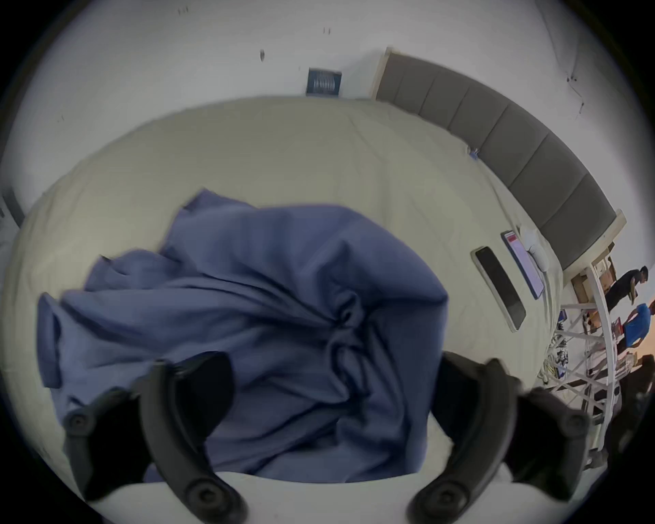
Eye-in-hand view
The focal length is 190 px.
The range from the camera to the point at 422,155 is 38 cm.
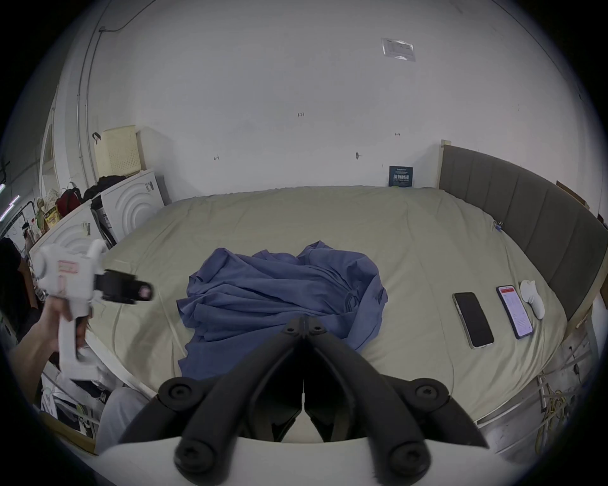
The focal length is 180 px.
The range from the camera to the point at 439,235 is 50 cm.
